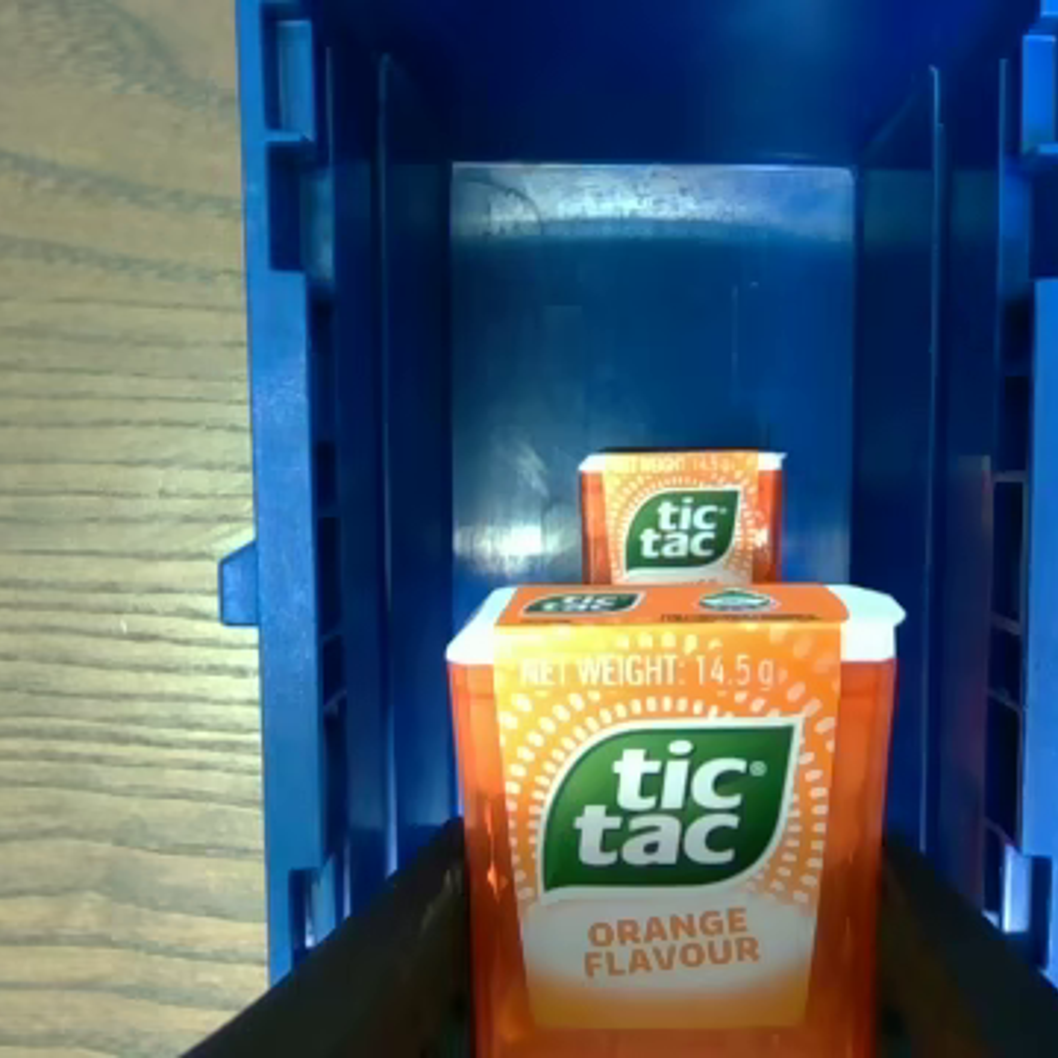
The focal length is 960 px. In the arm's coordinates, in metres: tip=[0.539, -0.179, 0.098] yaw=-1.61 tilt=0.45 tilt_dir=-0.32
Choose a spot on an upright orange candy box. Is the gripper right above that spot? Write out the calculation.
Upright orange candy box: pixel (677, 839)
Spot straight below the gripper: (658, 884)
Error right in the image ~ 0.001 m
Error up in the image ~ 0.010 m
Image right, in the arm's axes = (cos(yaw), sin(yaw)) = (cos(-1.61), sin(-1.61)) = (-0.039, -0.999)
Image up, in the arm's axes = (-sin(yaw), cos(yaw)) = (0.999, -0.039)
Move = error right * image right + error up * image up = 0.001 * (-0.039, -0.999) + 0.010 * (0.999, -0.039) = (0.010, -0.001) m
Goal = tip + move = (0.539, -0.179) + (0.010, -0.001) = (0.549, -0.180) m
Distance to move = sqrt(0.010**2 + (-0.001)**2) = 0.010 m
Lined up (within 0.02 m)? 0.010 < 0.02, so yes
